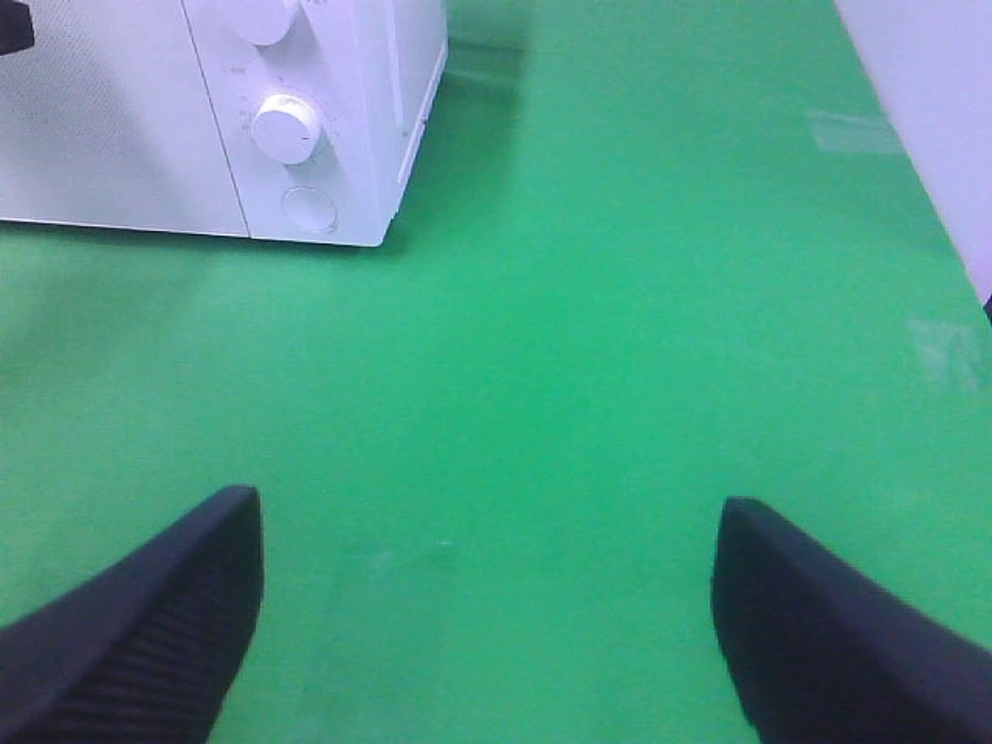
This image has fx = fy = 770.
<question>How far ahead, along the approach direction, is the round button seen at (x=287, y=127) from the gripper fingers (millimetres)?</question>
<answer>Roughly 357 mm.</answer>
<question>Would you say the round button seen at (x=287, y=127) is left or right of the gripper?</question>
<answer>Looks like left.</answer>
